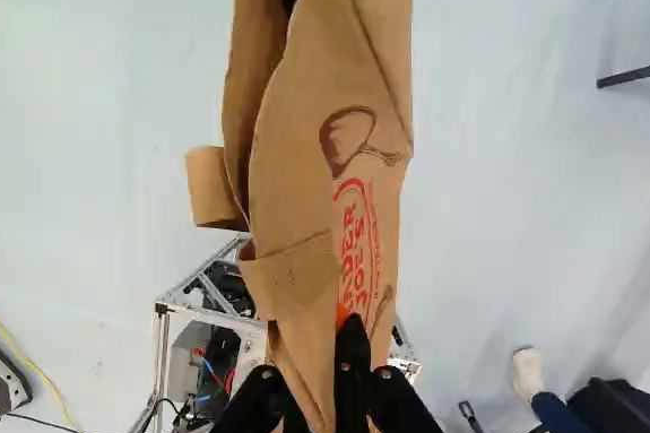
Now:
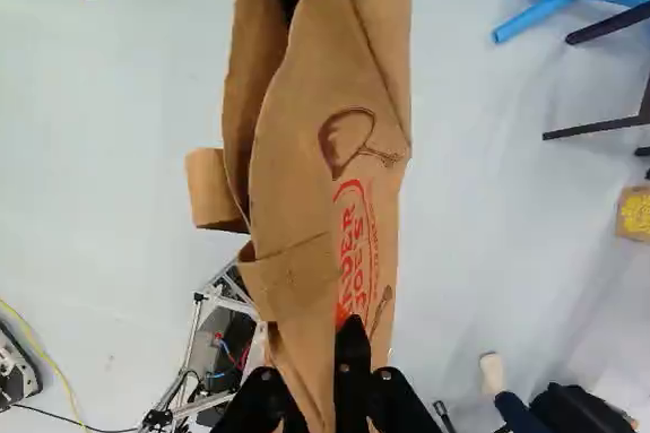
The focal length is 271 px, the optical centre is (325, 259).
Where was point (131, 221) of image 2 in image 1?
[102, 211]
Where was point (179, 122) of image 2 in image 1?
[144, 87]
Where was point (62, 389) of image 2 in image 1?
[53, 397]
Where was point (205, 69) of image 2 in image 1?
[170, 17]
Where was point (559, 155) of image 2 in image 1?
[613, 107]
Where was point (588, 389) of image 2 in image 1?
[633, 383]
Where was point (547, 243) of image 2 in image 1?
[598, 218]
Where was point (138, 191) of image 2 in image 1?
[105, 176]
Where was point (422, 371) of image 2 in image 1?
[445, 369]
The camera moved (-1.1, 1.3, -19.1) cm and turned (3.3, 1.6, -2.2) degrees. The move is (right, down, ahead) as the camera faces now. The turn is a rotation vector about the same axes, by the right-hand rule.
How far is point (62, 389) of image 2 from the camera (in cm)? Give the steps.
In image 1: (53, 397)
Lens distortion: too large to triangulate
Estimated depth ≈ 148.6 cm
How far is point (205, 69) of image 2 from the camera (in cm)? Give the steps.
In image 1: (170, 17)
Lens distortion: too large to triangulate
Estimated depth ≈ 103.7 cm
